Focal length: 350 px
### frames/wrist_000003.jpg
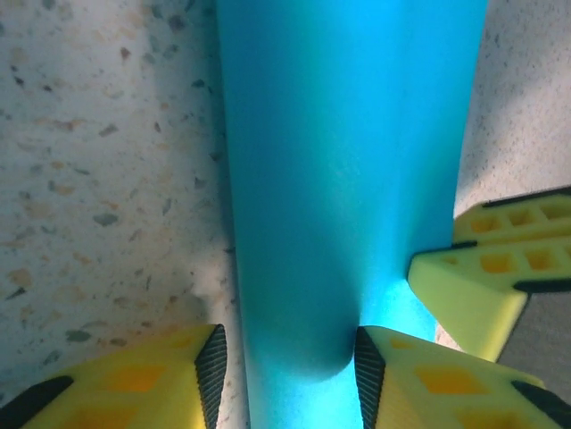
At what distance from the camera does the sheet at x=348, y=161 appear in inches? I'd say 3.0 in.
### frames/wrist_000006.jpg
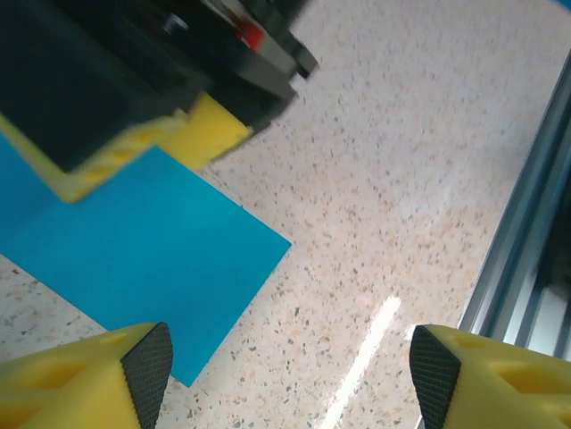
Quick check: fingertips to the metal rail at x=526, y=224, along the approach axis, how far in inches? It's 7.1 in.
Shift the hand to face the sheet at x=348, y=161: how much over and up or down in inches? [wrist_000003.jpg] You'd go 0.5 in to the right and 1.9 in up.
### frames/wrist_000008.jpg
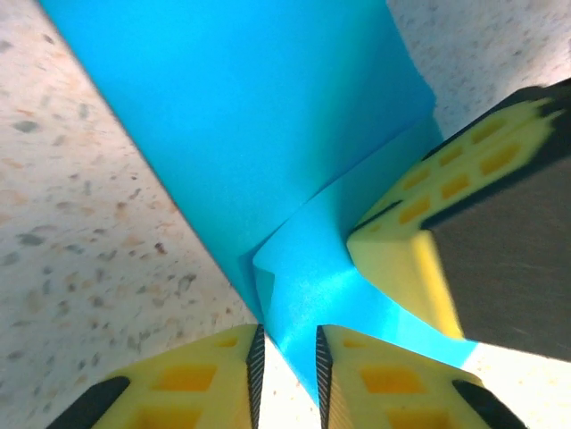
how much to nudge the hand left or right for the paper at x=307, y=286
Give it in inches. Something like 0.2 in to the right.
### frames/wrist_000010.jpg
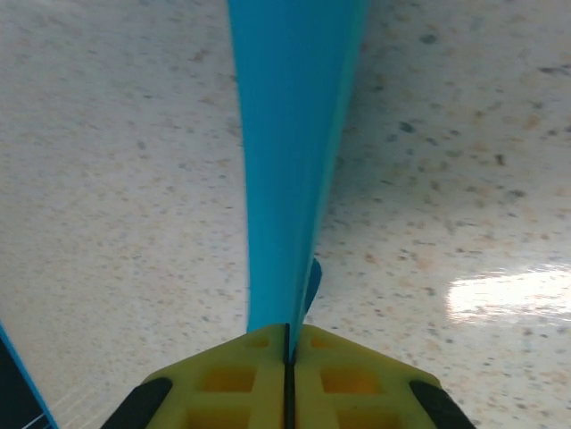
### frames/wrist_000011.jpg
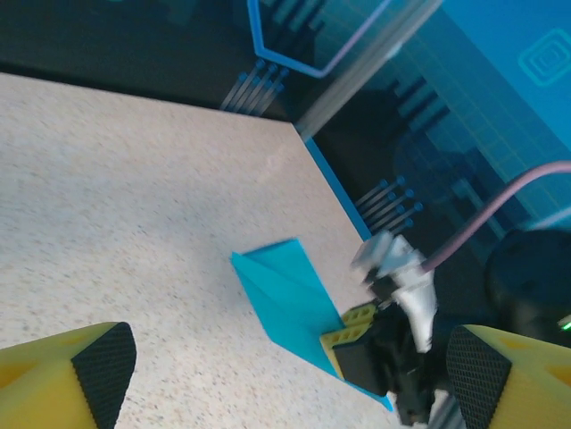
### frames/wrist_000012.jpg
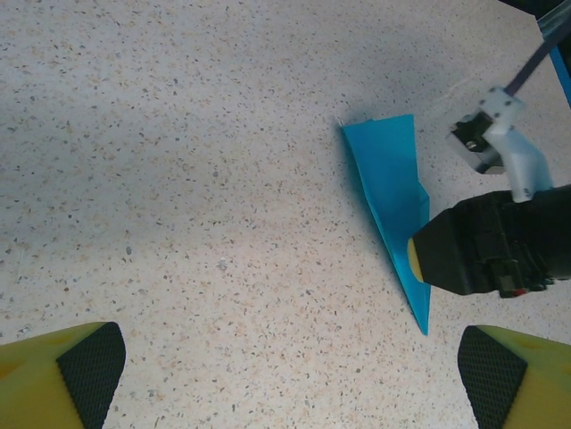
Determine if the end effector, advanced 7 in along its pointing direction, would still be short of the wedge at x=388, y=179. yes
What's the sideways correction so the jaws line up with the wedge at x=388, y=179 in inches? 3.6 in to the right, approximately.
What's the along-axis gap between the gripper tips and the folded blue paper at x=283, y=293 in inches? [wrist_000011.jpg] 8.0 in ahead.
